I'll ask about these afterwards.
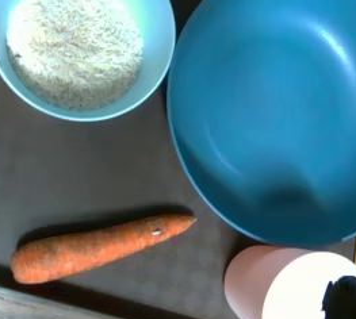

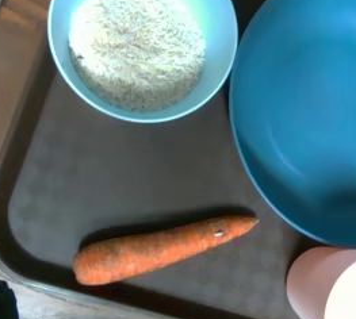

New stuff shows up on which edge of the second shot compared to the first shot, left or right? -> left
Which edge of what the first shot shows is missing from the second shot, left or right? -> right
